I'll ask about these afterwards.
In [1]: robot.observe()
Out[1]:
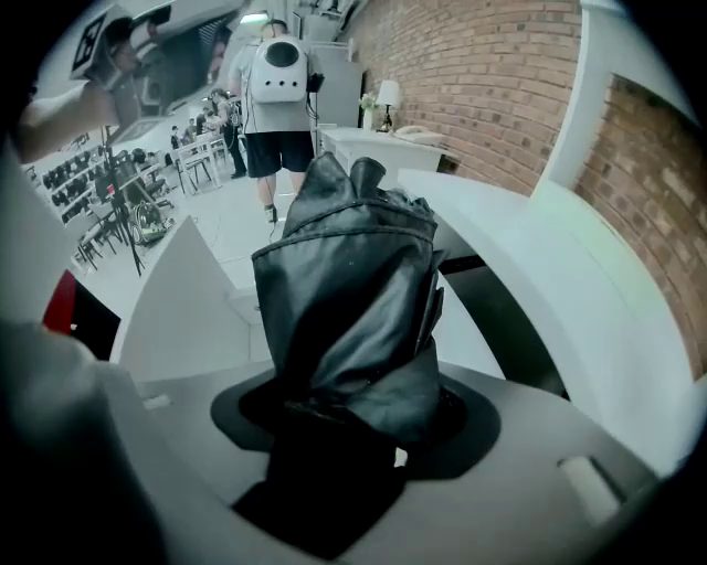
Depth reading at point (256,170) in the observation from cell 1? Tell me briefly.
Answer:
Looks like 1017 mm.
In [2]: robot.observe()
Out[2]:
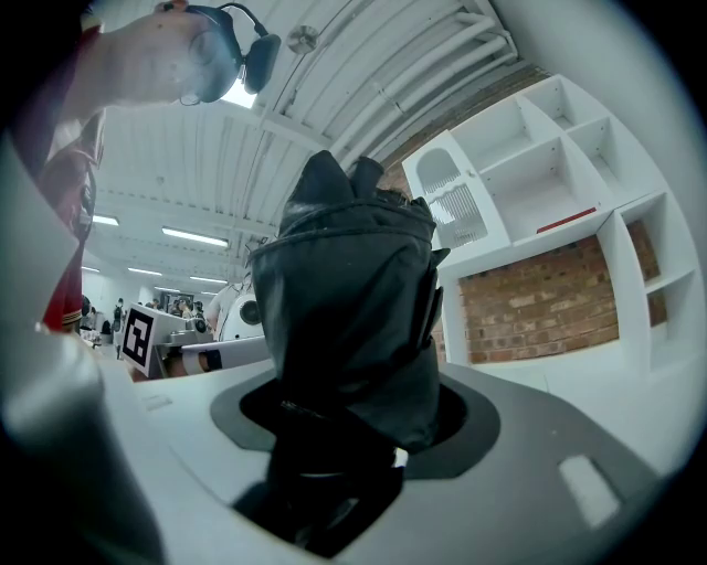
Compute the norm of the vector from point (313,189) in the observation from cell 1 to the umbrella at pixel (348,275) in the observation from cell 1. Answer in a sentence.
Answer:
I'd say 53 mm.
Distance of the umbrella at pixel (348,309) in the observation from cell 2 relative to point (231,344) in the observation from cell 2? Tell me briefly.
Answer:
144 mm or so.
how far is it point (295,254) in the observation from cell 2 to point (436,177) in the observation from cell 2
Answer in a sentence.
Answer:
They're about 894 mm apart.
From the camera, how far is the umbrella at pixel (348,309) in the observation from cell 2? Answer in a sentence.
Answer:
It's about 66 mm away.
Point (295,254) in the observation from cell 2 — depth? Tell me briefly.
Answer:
Approximately 64 mm.
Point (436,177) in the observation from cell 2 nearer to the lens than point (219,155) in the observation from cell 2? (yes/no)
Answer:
Yes
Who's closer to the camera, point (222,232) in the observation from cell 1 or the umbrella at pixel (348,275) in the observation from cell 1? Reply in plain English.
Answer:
The umbrella at pixel (348,275) in the observation from cell 1, I think.
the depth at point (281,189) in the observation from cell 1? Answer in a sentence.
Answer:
The depth is 1814 mm.
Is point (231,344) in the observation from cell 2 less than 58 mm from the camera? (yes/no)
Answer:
No
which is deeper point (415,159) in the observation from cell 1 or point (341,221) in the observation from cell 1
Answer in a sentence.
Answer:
My answer is point (415,159) in the observation from cell 1.
